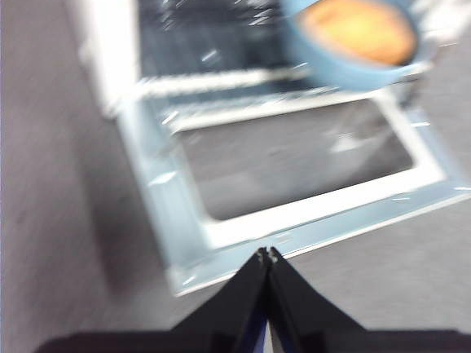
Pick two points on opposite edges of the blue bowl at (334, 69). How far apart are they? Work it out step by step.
Physical size: about 13.4 cm
Opposite edges: (284, 39), (424, 39)
Apparent size = 424 - 284 = 140 px
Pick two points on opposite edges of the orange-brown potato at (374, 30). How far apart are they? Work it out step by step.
Physical size: about 11.2 cm
Opposite edges: (302, 11), (416, 42)
Apparent size = sqrt((416 - 302)^2 + (42 - 11)^2) = 118 px
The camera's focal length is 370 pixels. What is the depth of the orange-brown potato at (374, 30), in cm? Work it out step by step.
Distance from the camera = focal length * physical size / apparent size = 370 * 11.2 / 118 = 35.1 cm
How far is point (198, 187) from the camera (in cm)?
32.9
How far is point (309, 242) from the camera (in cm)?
28.1
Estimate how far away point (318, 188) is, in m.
0.364
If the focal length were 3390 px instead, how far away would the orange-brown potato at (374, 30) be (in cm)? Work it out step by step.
Distance from the camera = focal length * physical size / apparent size = 3390 * 11.2 / 118 = 321.8 cm
